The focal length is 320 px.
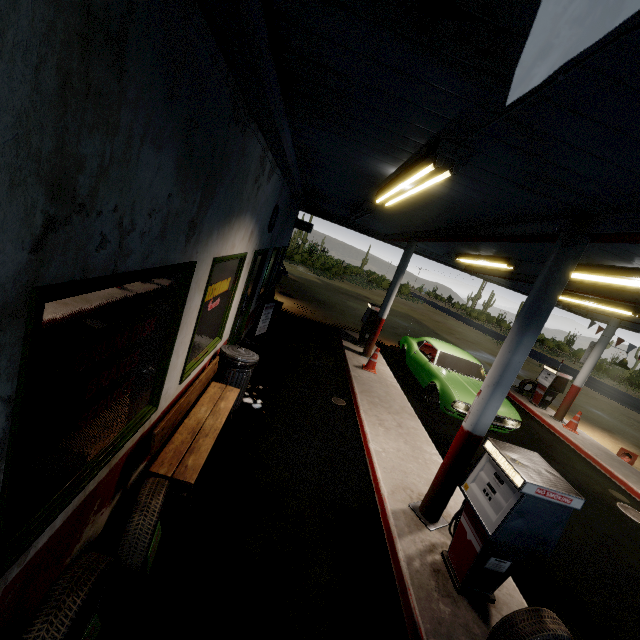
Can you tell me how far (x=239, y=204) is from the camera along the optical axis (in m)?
3.79

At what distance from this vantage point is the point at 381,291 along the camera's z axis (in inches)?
1901

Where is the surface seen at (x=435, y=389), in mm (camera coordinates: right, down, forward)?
(2989, 1799, 8281)

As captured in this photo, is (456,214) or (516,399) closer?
(456,214)

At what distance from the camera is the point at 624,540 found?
5816 mm

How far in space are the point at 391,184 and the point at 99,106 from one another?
3975mm

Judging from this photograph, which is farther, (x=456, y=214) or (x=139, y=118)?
(x=456, y=214)

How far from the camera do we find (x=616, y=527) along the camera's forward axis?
6148 mm

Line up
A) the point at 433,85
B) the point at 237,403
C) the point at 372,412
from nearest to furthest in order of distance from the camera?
the point at 433,85 < the point at 237,403 < the point at 372,412

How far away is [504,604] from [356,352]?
24.1 ft

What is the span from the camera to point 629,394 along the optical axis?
27.2m

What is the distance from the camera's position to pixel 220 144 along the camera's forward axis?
8.55 ft

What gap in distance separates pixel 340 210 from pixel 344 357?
193 inches

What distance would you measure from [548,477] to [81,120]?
4334 mm

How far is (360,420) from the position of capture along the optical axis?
6.40 m

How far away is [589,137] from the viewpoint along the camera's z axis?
209cm

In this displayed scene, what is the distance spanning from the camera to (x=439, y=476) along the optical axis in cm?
414

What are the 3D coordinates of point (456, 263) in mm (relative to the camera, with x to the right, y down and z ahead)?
(5755, -2382, 13492)

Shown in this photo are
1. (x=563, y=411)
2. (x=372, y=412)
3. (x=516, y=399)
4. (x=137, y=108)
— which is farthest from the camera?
(x=516, y=399)

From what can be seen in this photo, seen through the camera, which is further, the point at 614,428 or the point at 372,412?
the point at 614,428

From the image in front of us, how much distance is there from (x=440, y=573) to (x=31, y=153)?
4.73 meters

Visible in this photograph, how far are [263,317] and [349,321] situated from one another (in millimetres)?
7628

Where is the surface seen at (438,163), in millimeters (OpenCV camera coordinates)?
(1081, -1428, 2920)
